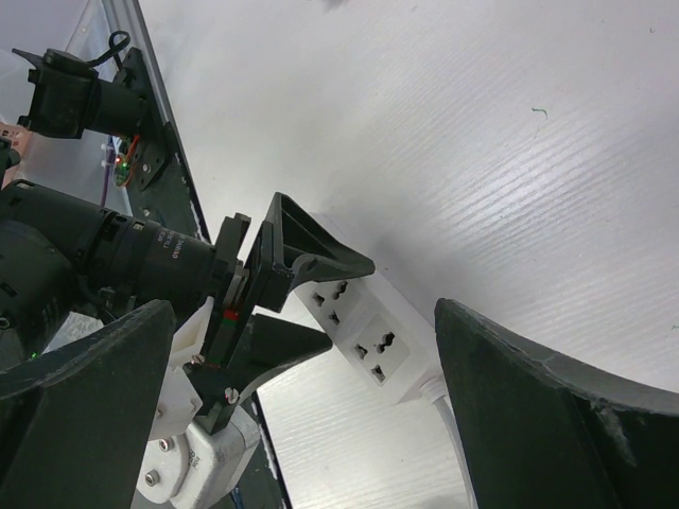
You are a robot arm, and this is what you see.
Query: Which is more close to camera, the spot at 210,319 or the spot at 454,120?
Result: The spot at 210,319
Query: I'm trying to figure out if the spot at 226,85 or the spot at 213,312 is closer to the camera. Which?
Result: The spot at 213,312
Query: Depth of the spot at 101,302 from the viewer?
Result: About 20.9 cm
Query: How far off is the spot at 226,85 from the spot at 101,302?
Result: About 32.0 cm
Query: How far from the camera would you say the spot at 295,441 is?
Result: About 37.5 cm
Query: distance from the spot at 210,319 to the spot at 454,120?
Result: About 20.2 cm
Query: Estimate how far from the lens the spot at 594,56 is.
Result: About 25.6 cm
Query: How far is the spot at 594,56 from the spot at 295,441?
Result: About 33.5 cm
